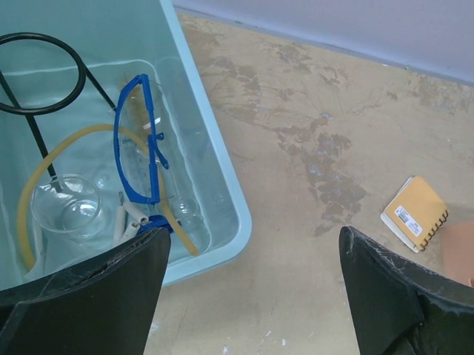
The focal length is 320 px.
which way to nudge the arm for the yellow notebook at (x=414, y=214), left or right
right
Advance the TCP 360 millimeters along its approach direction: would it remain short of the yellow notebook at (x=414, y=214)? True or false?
false
